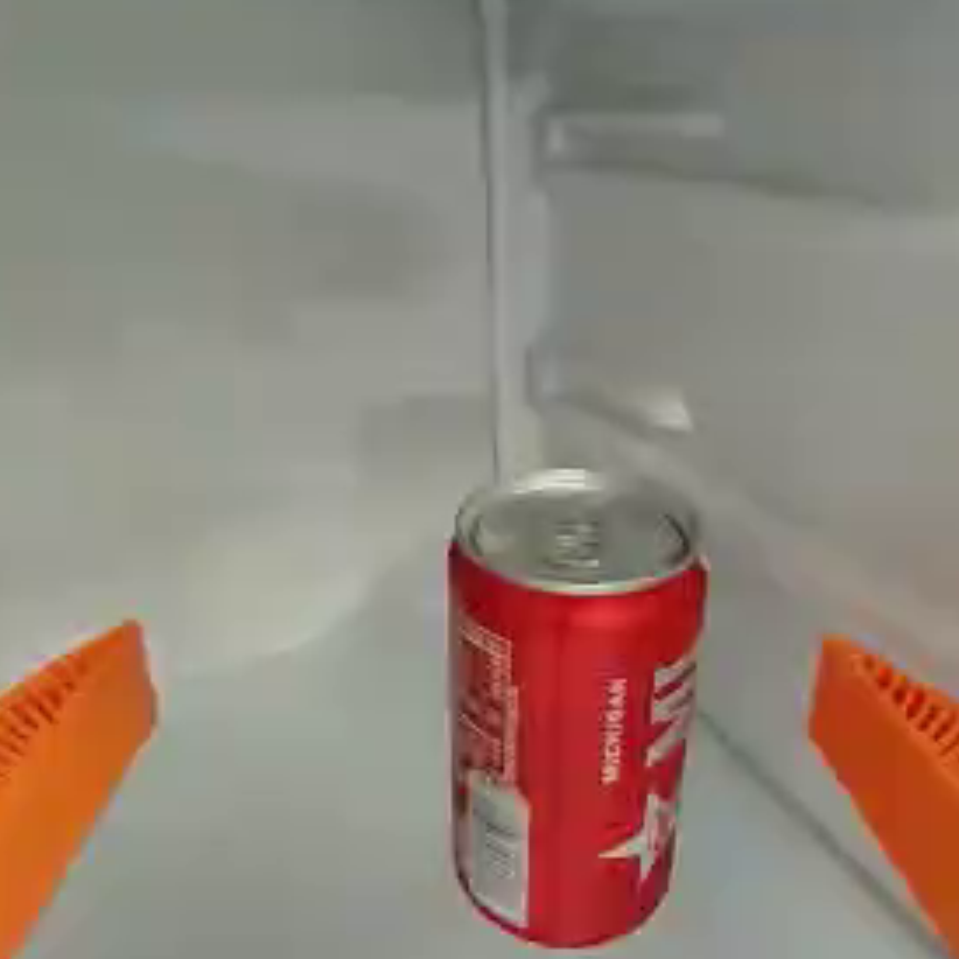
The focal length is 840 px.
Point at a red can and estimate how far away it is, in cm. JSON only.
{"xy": [579, 579], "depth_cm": 16.7}
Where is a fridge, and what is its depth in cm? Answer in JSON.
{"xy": [33, 113], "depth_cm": 24.7}
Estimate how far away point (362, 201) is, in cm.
29.4
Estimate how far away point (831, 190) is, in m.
0.192
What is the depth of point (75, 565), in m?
0.290
